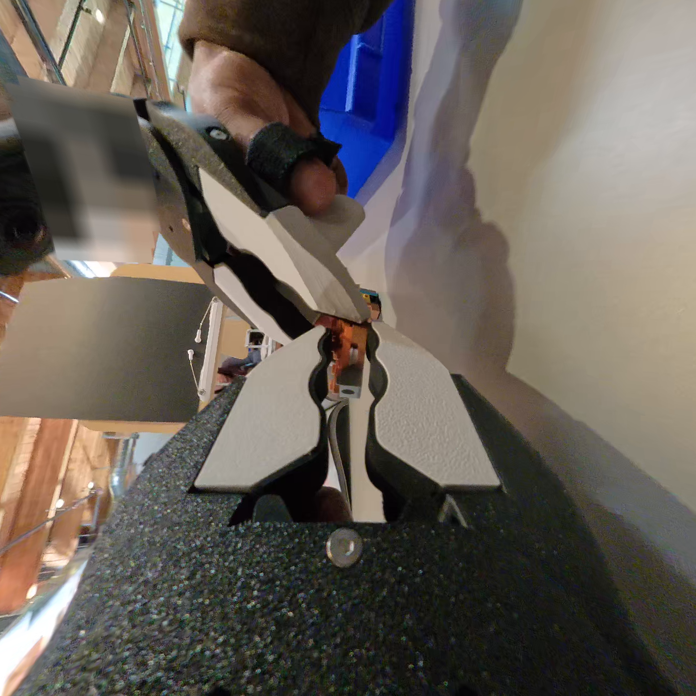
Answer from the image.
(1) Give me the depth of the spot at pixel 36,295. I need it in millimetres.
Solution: 609
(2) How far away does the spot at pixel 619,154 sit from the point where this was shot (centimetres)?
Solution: 10.3
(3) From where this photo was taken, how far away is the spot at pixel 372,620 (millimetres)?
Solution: 42
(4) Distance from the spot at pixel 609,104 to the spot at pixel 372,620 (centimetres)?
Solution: 17.2
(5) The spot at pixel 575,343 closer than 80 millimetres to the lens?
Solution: no
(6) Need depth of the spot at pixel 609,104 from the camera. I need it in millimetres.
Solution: 108
